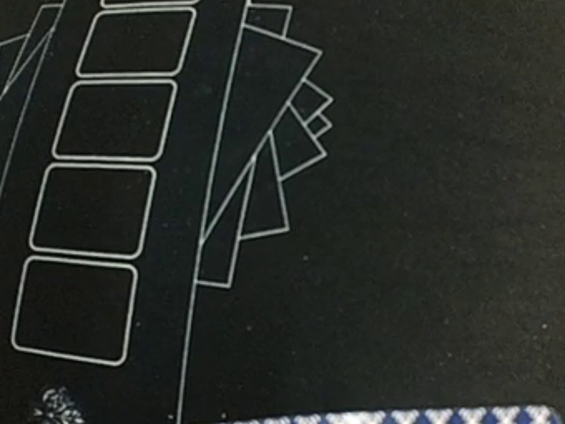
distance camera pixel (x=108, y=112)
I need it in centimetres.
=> 20.5cm
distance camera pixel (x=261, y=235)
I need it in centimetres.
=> 18.0cm
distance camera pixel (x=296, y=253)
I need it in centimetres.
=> 17.7cm
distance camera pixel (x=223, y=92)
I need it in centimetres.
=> 20.1cm
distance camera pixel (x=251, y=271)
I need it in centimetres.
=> 17.7cm
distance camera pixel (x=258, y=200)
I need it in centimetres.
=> 18.5cm
